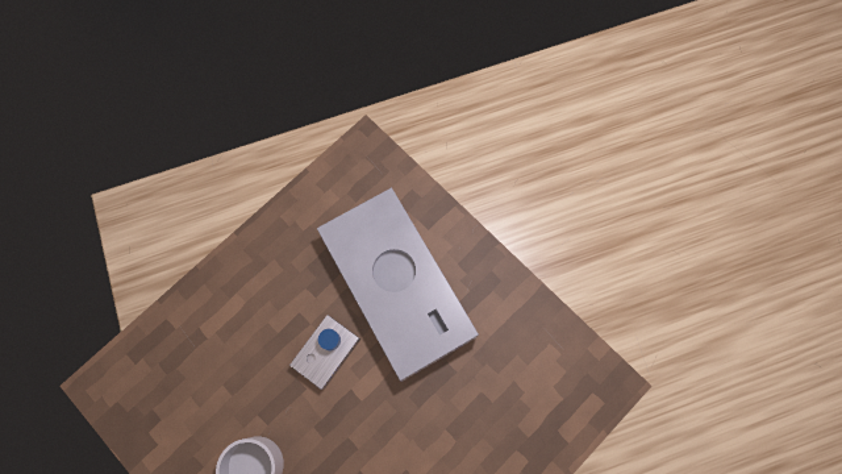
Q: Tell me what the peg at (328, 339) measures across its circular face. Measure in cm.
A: around 2.0 centimetres
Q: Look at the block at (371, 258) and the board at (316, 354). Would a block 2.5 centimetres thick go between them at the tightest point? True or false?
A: false
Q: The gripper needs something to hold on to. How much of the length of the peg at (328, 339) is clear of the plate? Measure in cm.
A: around 1.5 centimetres
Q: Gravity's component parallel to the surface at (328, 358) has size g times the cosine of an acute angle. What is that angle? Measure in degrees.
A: around 90°
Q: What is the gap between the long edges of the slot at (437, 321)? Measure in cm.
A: around 1.0 centimetres
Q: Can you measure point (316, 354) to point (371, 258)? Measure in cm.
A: around 10.9 centimetres
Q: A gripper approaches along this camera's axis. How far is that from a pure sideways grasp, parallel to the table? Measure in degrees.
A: around 75°
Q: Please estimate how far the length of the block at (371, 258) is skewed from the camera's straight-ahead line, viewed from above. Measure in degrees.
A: around 27°
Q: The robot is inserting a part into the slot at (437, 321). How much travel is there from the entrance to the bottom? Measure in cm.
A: around 1.5 centimetres
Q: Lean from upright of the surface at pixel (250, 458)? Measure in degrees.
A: around 90°
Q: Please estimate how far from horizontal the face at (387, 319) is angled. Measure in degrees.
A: around 0°
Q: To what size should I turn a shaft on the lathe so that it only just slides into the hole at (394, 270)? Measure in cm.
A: around 4.3 centimetres
